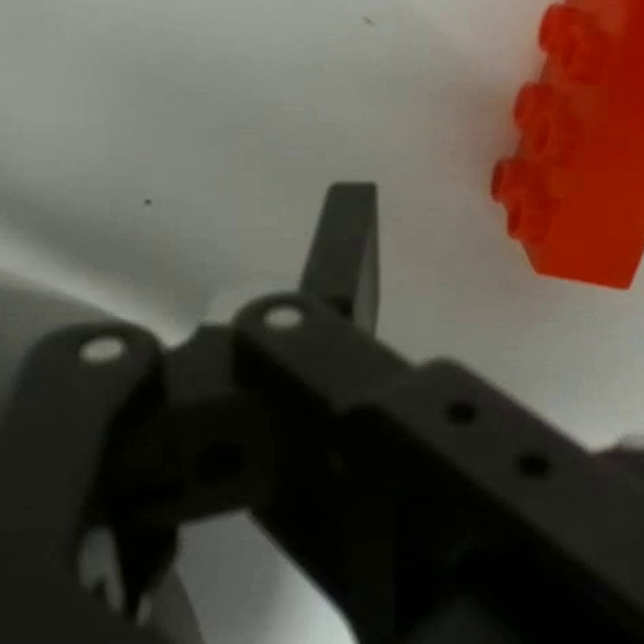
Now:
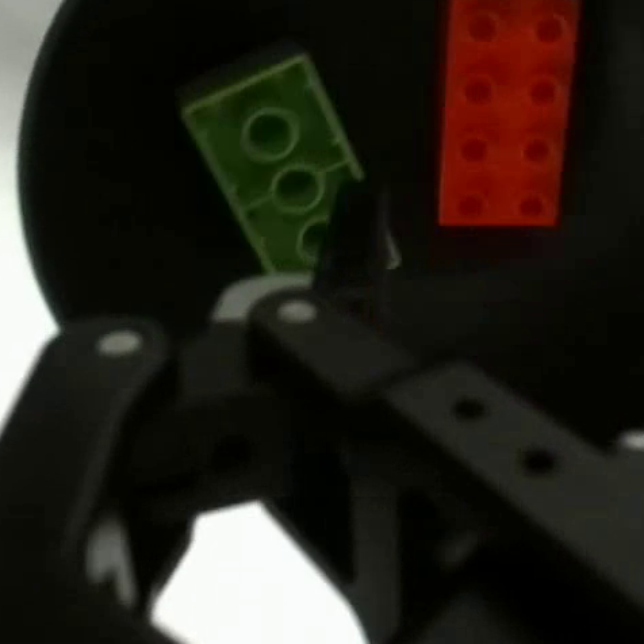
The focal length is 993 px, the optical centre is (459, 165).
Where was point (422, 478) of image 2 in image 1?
on the gripper
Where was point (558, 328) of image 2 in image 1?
out of view
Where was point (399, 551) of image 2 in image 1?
on the gripper
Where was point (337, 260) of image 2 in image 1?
on the gripper
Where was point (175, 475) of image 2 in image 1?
on the gripper
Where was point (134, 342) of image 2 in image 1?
on the gripper
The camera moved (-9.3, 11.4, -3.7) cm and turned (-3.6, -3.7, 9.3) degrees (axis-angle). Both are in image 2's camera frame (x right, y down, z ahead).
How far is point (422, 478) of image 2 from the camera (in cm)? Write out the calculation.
Match in image 1: it moves with the camera, so can't triangulate
Estimated depth ≈ 8.8 cm
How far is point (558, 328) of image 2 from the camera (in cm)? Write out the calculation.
Match in image 1: out of view, so can't triangulate
Estimated depth ≈ 27.2 cm
